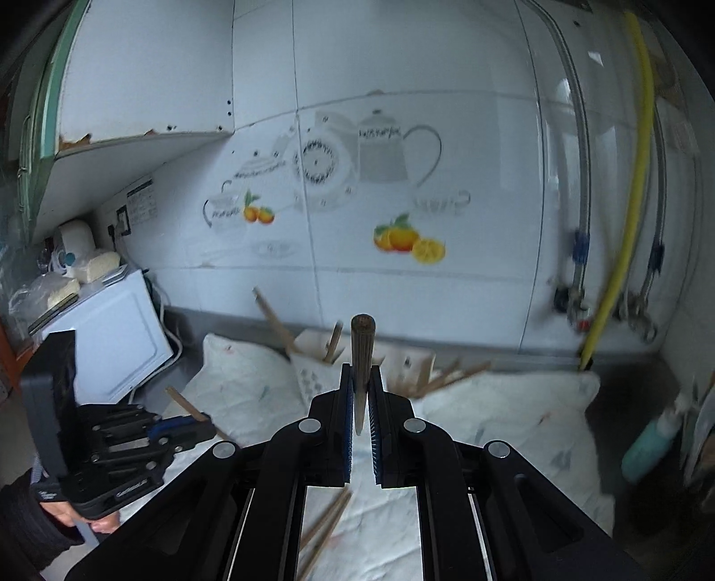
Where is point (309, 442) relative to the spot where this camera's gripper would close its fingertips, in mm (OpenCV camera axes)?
(-15, 4, -57)

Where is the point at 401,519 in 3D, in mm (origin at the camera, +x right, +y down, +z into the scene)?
(55, 265, 260)

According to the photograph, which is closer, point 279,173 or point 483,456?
point 483,456

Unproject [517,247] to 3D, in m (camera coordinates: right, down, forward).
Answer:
(0.211, -0.074, 0.312)

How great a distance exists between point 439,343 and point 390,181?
249 mm

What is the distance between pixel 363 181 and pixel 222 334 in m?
0.442

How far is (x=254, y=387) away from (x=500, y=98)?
0.622m

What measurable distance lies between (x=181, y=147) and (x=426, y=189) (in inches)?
15.90

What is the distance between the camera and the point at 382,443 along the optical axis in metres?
0.074

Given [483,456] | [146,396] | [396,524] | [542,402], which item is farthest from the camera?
[146,396]

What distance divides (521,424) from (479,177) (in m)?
0.375

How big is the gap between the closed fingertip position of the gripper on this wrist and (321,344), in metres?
0.288

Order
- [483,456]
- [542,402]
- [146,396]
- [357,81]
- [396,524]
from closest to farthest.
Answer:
[483,456] < [396,524] < [357,81] < [542,402] < [146,396]

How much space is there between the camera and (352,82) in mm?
278

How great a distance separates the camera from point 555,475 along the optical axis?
25.8 centimetres

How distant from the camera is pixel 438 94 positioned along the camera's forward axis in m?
0.256

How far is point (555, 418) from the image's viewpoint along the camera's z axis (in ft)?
1.124

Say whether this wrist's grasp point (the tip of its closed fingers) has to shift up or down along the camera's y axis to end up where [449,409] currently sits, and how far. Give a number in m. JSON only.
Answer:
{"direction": "down", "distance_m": 0.137}

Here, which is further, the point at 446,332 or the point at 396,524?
the point at 446,332

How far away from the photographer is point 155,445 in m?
0.141

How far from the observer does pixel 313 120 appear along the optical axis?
32.0 cm

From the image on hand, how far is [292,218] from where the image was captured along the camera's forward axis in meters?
0.400

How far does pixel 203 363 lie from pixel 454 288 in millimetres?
590

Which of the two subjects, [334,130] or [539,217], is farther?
[334,130]

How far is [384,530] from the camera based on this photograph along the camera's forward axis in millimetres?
248

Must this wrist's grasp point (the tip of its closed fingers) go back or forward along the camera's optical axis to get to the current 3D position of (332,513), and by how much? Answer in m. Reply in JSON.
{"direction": "forward", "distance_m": 0.143}

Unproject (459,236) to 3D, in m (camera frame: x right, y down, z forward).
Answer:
(0.133, -0.088, 0.335)
